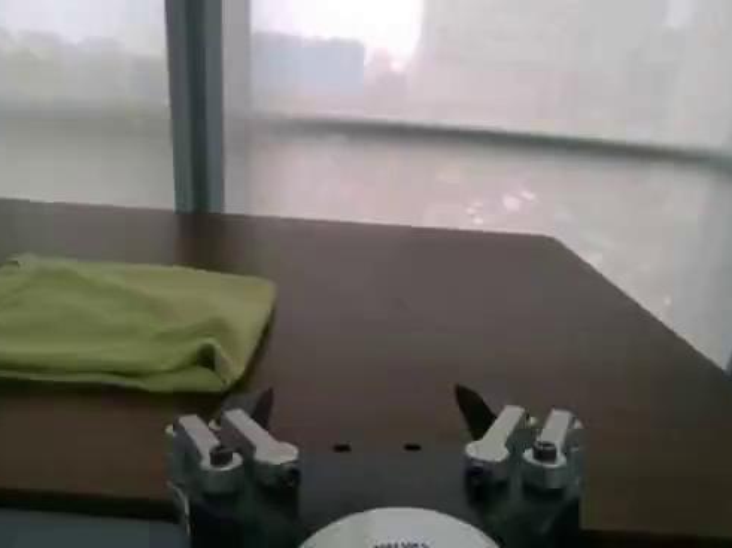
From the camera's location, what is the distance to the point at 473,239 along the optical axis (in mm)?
794

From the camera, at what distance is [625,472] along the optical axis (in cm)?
31.9

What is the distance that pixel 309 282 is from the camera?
0.569 meters

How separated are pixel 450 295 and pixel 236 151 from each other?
0.603m

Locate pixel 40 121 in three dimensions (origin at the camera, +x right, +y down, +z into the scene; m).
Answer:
(-0.622, -0.292, 0.897)

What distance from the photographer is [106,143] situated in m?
0.926

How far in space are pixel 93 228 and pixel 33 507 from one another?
0.519 metres

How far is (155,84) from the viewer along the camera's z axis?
903 millimetres

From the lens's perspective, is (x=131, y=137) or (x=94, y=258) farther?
(x=131, y=137)

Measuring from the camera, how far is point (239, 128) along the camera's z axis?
3.123 ft

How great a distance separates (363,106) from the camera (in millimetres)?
951

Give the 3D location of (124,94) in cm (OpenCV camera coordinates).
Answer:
(-45.9, -34.0, 90.1)

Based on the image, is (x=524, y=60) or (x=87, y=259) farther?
(x=524, y=60)

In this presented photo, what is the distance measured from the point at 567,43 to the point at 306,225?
58.7 centimetres

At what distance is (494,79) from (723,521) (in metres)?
0.827

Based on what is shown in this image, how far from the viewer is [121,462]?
0.914 feet

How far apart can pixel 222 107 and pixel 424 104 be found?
39.1 centimetres

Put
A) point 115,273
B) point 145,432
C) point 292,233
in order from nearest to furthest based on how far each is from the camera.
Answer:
point 145,432
point 115,273
point 292,233

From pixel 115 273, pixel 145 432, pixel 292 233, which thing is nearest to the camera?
pixel 145 432

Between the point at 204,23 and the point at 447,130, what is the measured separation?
1.623 ft

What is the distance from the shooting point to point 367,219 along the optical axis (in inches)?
40.83

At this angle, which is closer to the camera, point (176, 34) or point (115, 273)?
point (115, 273)

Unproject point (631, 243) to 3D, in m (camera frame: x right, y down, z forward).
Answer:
(0.560, -0.064, 1.049)
